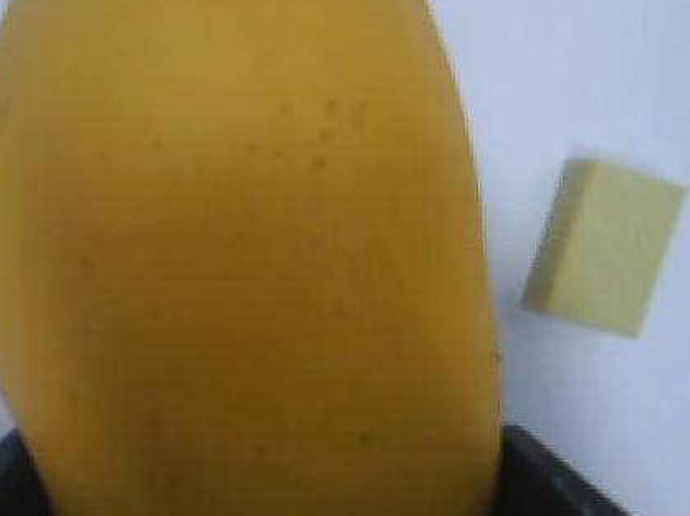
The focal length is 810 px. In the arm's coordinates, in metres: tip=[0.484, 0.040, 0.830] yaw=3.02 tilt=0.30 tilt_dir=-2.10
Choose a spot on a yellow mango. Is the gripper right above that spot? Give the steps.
Yellow mango: at (225, 278)
Where the gripper would land: (265, 479)
Gap right in the image: about -0.010 m
Gap up in the image: about 0.034 m
Image right, in the arm's axes = (cos(yaw), sin(yaw)) = (cos(3.02), sin(3.02)) = (-0.993, 0.121)
Image up, in the arm's axes = (-sin(yaw), cos(yaw)) = (-0.121, -0.993)
Move = gap right * image right + gap up * image up = -0.010 * (-0.993, 0.121) + 0.034 * (-0.121, -0.993) = (0.006, -0.035) m
Target = tip + move = (0.484, 0.040) + (0.006, -0.035) = (0.490, 0.005) m
Length of the move = sqrt(0.006^2 + (-0.035)^2) = 0.036 m
Lined up (within 0.02 m)? 0.036 >= 0.02, so no
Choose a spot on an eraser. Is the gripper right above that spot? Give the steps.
Eraser: at (606, 245)
Where the gripper would land: (265, 479)
Gap right in the image: about 0.073 m
Gap up in the image: about 0.032 m
Image right, in the arm's axes = (cos(yaw), sin(yaw)) = (cos(3.02), sin(3.02)) = (-0.993, 0.121)
Image up, in the arm's axes = (-sin(yaw), cos(yaw)) = (-0.121, -0.993)
Move = gap right * image right + gap up * image up = 0.073 * (-0.993, 0.121) + 0.032 * (-0.121, -0.993) = (-0.076, -0.023) m
Target = tip + move = (0.484, 0.040) + (-0.076, -0.023) = (0.408, 0.017) m
Length of the move = sqrt((-0.076)^2 + (-0.023)^2) = 0.079 m
Lined up (within 0.02 m)? 0.079 >= 0.02, so no
